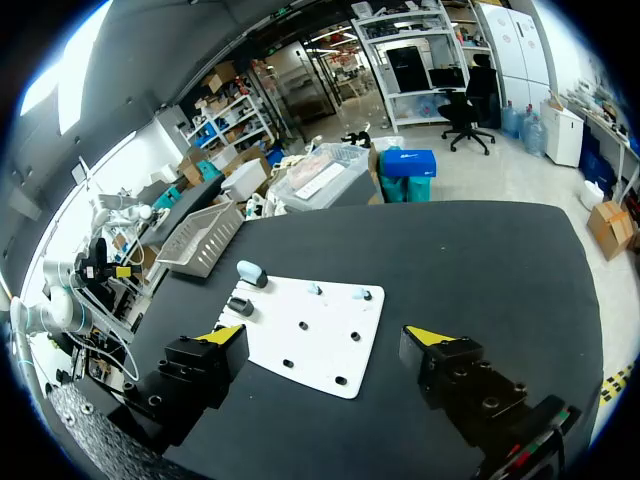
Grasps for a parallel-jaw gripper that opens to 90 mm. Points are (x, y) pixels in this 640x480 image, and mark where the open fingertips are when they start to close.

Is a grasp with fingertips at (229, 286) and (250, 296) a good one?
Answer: No

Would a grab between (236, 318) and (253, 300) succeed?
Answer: Yes

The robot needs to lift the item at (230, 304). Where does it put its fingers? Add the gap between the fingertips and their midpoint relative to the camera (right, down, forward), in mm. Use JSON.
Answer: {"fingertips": [[234, 323], [254, 295]], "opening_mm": 64, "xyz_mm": [-144, 106, 352]}

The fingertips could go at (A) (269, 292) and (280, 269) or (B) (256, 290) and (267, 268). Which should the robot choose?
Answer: B

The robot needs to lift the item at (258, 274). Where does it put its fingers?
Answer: [[249, 291], [260, 263]]

